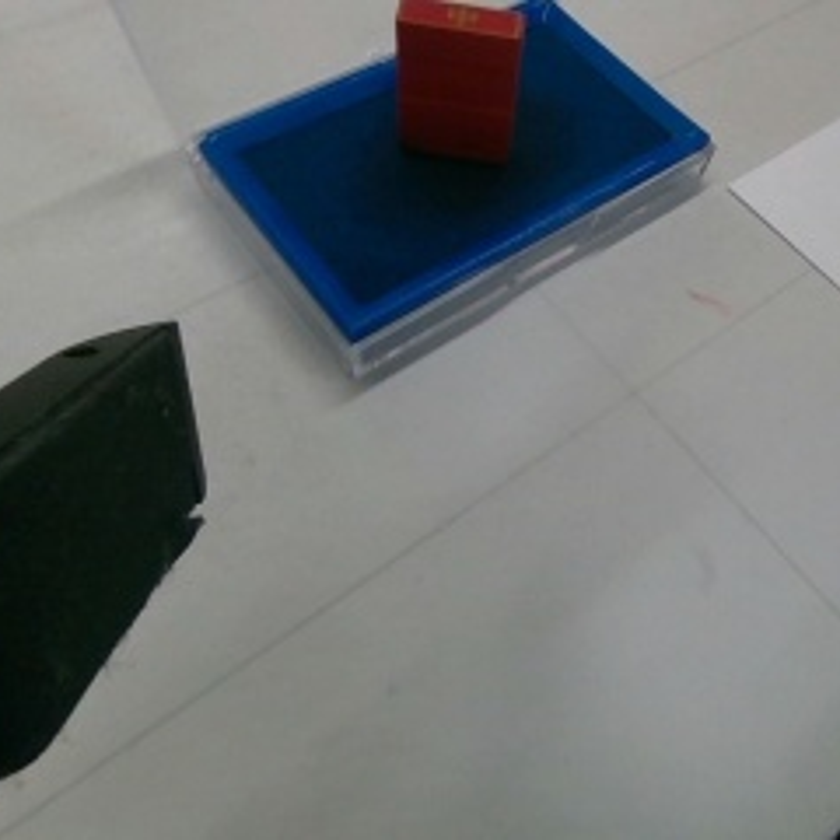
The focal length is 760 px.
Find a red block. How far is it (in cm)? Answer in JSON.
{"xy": [456, 40], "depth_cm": 19.7}
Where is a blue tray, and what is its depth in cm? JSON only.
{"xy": [390, 222], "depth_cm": 21.3}
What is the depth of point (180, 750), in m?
0.158
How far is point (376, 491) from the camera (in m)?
0.189
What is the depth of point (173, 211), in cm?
22.4
